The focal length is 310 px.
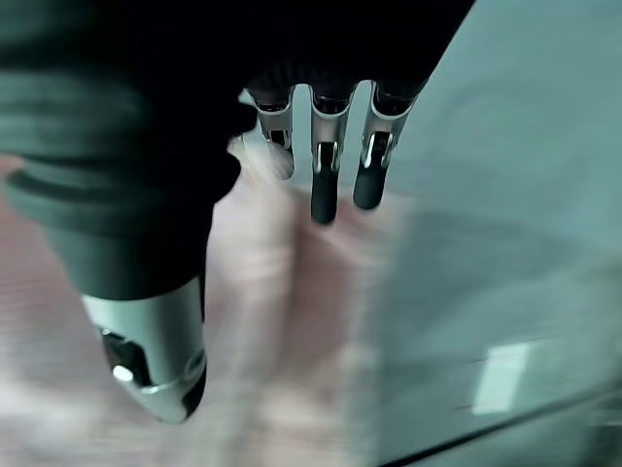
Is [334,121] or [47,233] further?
[334,121]

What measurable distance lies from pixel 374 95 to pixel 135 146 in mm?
106

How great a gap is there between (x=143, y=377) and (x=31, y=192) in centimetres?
4.6

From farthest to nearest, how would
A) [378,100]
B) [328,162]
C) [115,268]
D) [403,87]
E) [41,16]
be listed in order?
[328,162], [378,100], [403,87], [115,268], [41,16]

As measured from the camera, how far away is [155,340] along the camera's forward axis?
6.9 centimetres

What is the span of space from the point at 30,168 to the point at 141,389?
0.054m

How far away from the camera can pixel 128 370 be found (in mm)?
71

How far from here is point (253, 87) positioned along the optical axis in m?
0.092

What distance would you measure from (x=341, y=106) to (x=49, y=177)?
10.7 centimetres

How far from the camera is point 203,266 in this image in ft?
0.261

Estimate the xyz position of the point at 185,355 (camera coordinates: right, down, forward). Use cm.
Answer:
(-2.7, 2.7, 7.6)

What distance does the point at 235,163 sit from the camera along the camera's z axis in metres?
0.070

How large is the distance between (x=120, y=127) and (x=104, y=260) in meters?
0.025

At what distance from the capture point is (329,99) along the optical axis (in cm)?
11.5

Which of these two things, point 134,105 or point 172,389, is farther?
point 172,389

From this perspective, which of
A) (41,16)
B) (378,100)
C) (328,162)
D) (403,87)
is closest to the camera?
(41,16)

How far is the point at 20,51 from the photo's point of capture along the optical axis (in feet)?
0.129

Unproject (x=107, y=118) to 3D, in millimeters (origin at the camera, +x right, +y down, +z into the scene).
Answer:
(-27, -19, 45)

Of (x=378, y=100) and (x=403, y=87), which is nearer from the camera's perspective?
(x=403, y=87)

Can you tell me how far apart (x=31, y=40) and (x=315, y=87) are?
2.76 inches

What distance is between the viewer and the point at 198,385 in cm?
8.6

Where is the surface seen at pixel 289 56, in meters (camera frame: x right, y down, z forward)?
(-0.002, -0.042, 0.068)

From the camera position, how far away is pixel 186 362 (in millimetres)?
78
